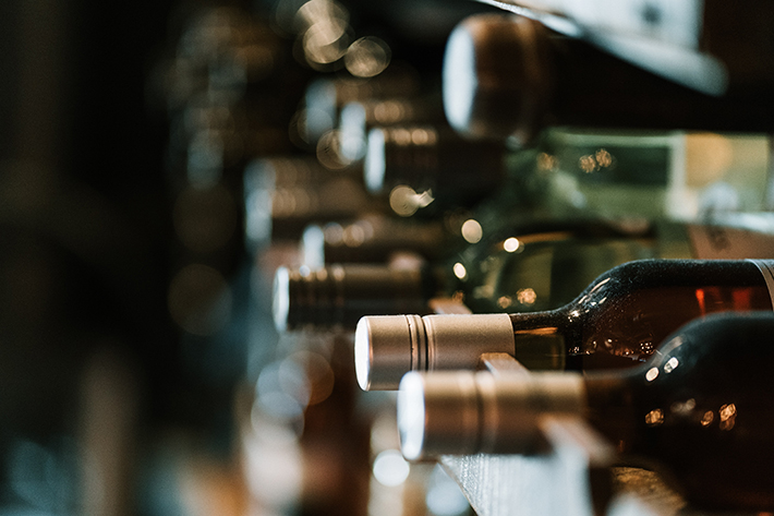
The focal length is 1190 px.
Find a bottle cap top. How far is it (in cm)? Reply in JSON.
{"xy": [425, 345], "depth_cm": 43.0}
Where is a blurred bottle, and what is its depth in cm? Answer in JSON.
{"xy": [377, 240], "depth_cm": 63.1}
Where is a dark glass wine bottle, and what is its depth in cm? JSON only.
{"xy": [461, 273], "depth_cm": 57.9}
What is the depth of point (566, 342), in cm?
46.3
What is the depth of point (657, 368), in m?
0.420
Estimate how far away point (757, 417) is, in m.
0.411
